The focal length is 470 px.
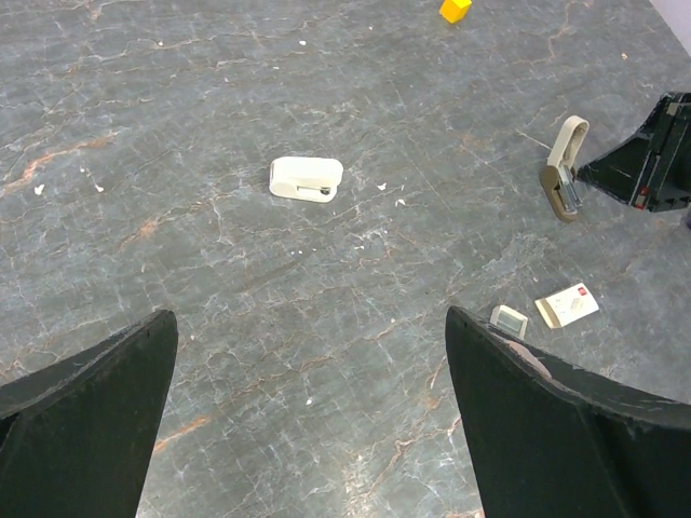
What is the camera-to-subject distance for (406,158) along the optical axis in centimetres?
50.8

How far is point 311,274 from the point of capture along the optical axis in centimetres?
41.9

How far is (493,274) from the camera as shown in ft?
1.566

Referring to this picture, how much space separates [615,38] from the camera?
72.6 centimetres

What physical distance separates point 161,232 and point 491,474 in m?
0.349

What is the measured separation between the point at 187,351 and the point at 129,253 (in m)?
0.097

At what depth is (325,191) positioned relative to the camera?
0.452 metres

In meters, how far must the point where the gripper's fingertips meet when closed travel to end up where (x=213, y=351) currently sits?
0.243

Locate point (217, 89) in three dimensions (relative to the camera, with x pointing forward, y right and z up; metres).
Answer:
(0.473, -0.133, 0.175)

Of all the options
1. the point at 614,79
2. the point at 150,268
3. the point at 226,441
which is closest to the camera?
the point at 226,441

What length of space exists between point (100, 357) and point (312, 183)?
0.349 metres

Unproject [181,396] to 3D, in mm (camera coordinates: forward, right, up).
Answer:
(346, -125, -105)

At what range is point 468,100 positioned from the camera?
57.3 centimetres

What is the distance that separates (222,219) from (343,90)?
8.49 inches

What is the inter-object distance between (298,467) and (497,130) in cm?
43.6

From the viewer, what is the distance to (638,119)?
2.154 ft

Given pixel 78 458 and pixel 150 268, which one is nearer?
pixel 78 458

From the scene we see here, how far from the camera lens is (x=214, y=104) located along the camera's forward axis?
46.4 cm

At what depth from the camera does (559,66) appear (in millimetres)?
656

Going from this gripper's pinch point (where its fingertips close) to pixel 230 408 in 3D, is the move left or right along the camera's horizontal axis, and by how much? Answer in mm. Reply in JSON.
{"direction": "left", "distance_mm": 77}

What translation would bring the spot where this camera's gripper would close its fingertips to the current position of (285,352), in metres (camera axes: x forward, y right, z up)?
(0.235, -0.038, -0.058)

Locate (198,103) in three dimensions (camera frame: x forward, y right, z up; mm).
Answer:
(459, -148, 157)

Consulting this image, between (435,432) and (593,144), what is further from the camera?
(593,144)

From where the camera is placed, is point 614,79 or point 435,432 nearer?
point 435,432

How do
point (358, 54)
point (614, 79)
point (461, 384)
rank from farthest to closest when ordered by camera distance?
point (614, 79) > point (358, 54) > point (461, 384)

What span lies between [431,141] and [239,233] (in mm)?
246

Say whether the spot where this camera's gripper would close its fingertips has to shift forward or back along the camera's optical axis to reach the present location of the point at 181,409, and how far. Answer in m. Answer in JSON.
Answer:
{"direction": "forward", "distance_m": 0.193}
